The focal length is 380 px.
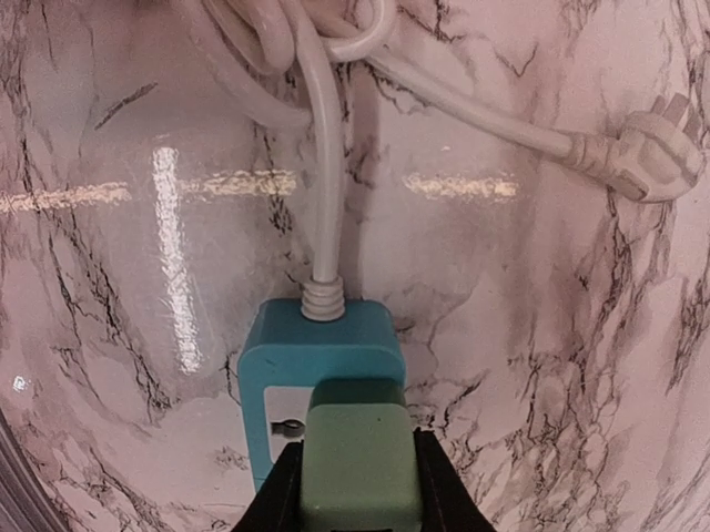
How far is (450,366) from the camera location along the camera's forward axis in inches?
5.55

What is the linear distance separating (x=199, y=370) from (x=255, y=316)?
0.04 m

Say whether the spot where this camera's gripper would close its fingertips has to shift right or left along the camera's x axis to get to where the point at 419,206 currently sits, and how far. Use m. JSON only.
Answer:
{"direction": "right", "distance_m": 0.023}

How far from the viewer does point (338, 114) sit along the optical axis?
9.3cm

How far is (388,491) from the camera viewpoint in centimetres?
6.5

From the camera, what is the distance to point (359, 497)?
65 millimetres

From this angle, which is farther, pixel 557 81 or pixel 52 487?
pixel 52 487

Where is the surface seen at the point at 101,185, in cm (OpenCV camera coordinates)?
(-8.7, -2.8, 11.5)

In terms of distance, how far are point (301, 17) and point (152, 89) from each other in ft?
0.19

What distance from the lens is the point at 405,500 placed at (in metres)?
0.06

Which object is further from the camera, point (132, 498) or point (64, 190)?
point (132, 498)

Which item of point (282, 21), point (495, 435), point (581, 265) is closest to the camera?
point (282, 21)

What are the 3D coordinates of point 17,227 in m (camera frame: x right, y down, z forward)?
(-0.136, -0.015, 0.117)

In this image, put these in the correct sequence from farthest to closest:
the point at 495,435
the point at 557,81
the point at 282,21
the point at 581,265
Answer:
1. the point at 495,435
2. the point at 581,265
3. the point at 557,81
4. the point at 282,21

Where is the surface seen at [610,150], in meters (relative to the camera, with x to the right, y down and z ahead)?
(0.086, -0.037, 0.100)

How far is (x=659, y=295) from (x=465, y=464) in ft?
0.40

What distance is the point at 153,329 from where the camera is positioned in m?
0.13

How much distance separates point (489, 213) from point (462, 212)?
1.0cm

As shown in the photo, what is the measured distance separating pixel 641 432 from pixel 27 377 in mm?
338

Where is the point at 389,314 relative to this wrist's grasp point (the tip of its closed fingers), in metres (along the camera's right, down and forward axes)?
(0.013, -0.035, 0.031)

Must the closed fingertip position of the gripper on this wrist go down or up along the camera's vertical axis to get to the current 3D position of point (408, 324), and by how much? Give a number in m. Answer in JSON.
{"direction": "up", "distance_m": 0.030}

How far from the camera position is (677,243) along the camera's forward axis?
130 mm

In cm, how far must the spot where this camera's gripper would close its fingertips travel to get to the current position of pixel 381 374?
2.5

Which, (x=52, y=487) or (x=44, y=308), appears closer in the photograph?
(x=44, y=308)

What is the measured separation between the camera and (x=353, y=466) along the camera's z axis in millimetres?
72

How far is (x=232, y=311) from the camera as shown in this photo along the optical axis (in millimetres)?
131
